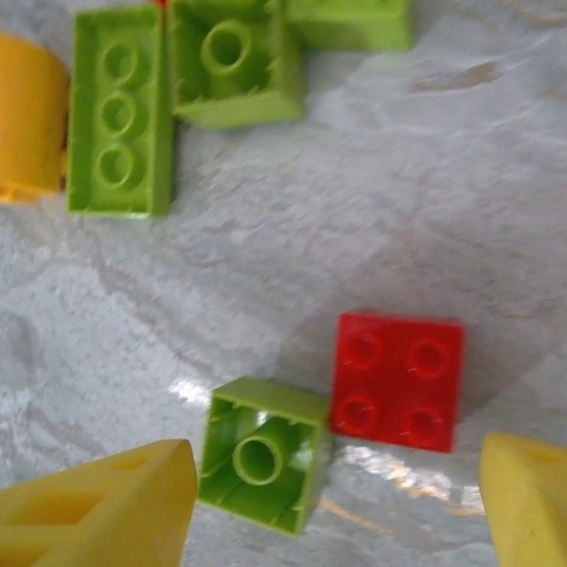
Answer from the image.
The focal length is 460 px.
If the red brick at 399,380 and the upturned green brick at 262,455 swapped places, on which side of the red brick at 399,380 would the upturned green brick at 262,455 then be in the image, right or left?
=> Right
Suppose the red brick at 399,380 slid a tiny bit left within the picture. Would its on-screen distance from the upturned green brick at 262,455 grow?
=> No
